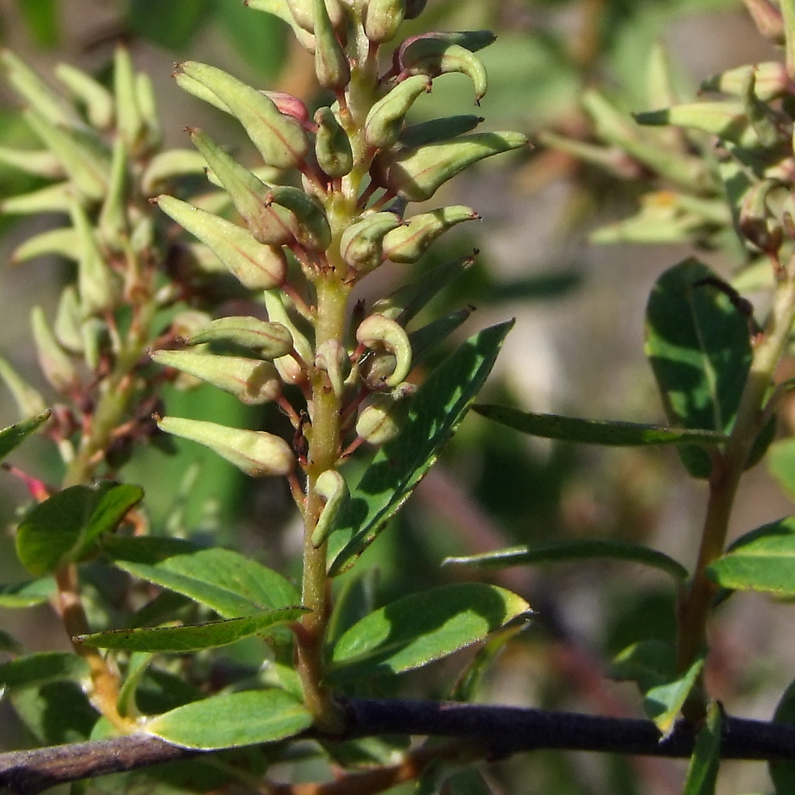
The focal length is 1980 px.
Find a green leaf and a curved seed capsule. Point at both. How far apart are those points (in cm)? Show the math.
Green leaf: pixel (413, 446), depth ≈ 10.1 cm
Curved seed capsule: pixel (439, 162), depth ≈ 9.5 cm
Offset across the image ≈ 1.4 cm
Depth offset = 10.1 - 9.5 = 0.6 cm
Total distance = sqrt(offset across the image^2 + depth offset^2) = sqrt(1.4^2 + 0.6^2) = 1.5 cm
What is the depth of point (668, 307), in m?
0.119
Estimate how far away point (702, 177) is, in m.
0.132
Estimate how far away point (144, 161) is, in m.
0.126
